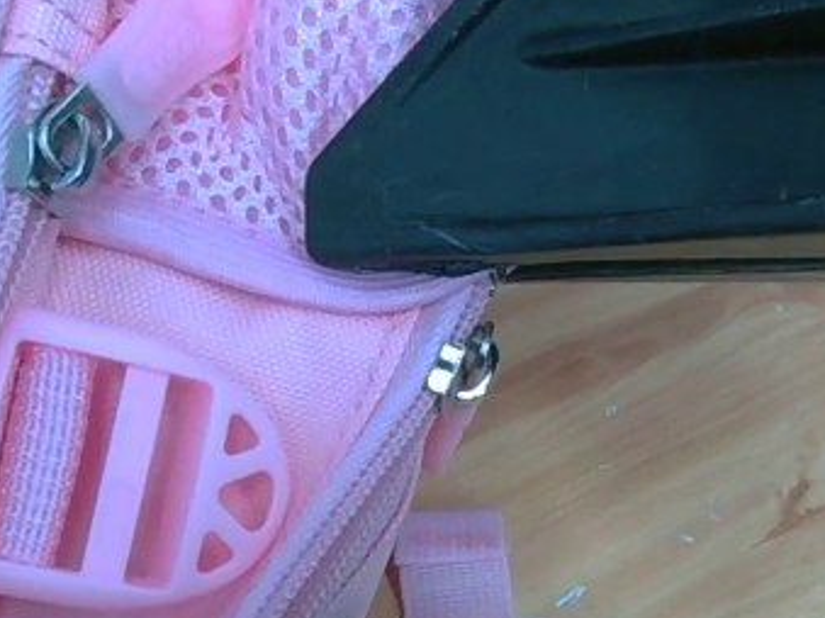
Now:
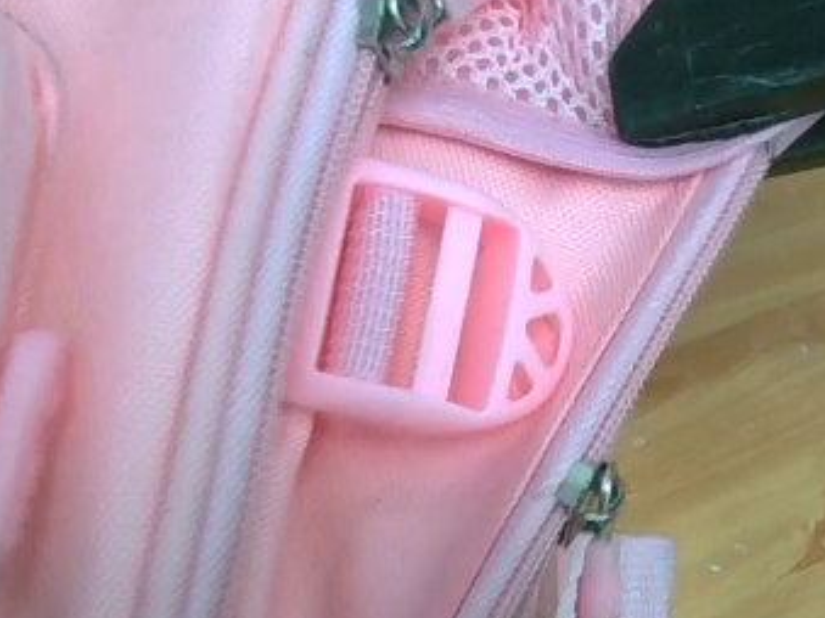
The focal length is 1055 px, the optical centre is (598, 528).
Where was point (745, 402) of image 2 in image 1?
[720, 365]
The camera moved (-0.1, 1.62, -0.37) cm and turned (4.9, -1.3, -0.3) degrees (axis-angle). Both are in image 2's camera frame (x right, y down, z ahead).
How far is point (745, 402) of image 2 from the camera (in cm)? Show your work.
Same point in image 1: (720, 365)
Lens distortion: small
Without the rotation = (720, 365) rotated by (-4.9, 1.3, 0.3) degrees = (744, 457)
Shift in y = 457 - 402 = 55 px
Pixels from centre = 457 - 528 = -71 px
Depth = (focal length * move down - pixels from centre * move ahead) / shift = (1055 * 1.62 - (-71) * (-0.37)) / 55 = (1709.1 - 26.27) / 55 = 1682.83 / 55 = 30.6 cm
